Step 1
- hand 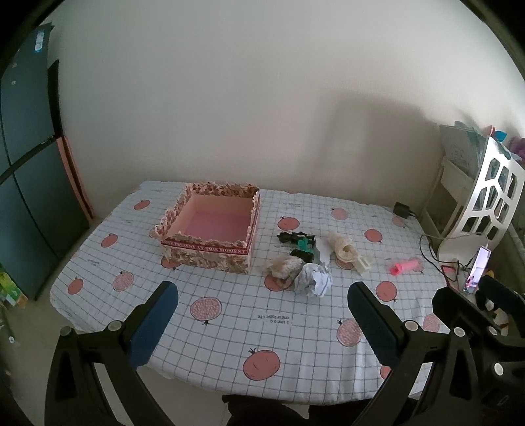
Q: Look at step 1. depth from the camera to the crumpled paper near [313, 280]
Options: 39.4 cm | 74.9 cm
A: 39.4 cm
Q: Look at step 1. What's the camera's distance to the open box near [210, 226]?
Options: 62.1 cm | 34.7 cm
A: 62.1 cm
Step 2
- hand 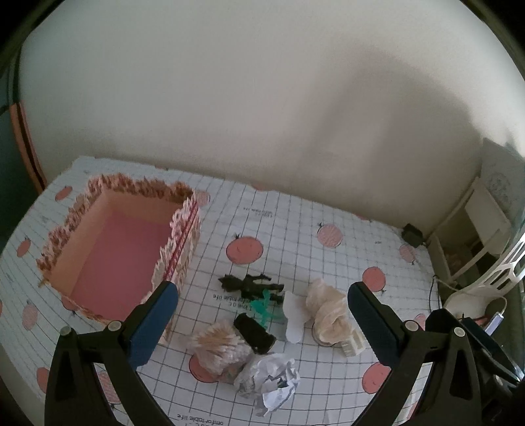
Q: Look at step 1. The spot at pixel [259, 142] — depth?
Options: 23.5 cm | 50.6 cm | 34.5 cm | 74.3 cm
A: 74.3 cm
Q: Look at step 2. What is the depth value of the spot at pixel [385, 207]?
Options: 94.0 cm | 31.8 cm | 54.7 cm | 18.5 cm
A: 54.7 cm
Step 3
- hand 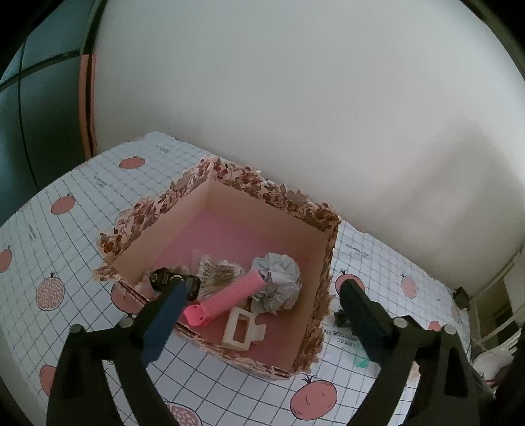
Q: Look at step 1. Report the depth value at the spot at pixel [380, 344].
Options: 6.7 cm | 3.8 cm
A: 6.7 cm
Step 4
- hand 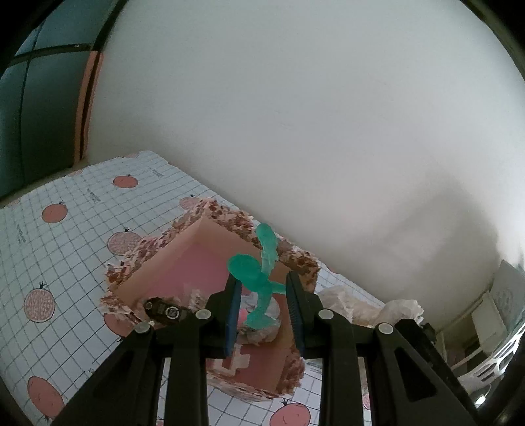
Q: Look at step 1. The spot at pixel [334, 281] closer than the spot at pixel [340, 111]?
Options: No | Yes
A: Yes
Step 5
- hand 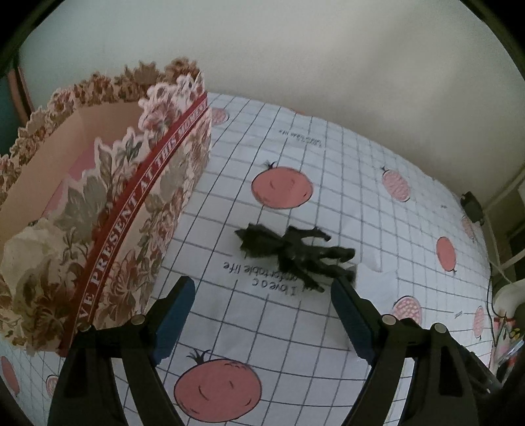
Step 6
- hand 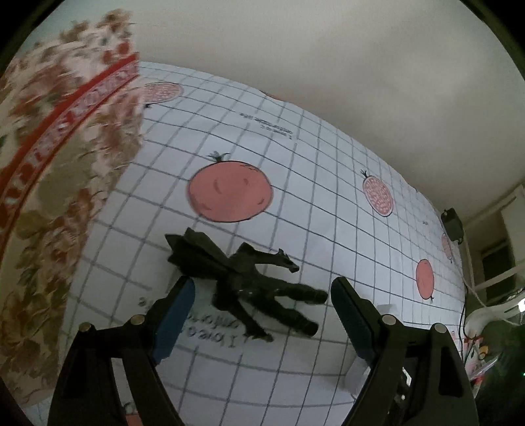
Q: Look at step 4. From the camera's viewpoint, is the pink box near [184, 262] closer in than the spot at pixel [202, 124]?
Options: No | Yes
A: Yes
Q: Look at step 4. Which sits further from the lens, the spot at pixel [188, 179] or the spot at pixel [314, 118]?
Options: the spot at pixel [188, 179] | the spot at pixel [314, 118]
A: the spot at pixel [188, 179]
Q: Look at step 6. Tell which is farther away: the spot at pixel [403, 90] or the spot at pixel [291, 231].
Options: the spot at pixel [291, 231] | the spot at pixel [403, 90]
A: the spot at pixel [403, 90]
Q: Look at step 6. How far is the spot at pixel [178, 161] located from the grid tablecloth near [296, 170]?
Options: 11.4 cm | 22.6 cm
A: 11.4 cm
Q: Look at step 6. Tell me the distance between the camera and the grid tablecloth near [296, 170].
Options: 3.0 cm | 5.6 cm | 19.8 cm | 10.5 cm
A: 19.8 cm
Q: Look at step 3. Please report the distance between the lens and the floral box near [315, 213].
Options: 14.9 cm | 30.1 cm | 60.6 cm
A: 30.1 cm
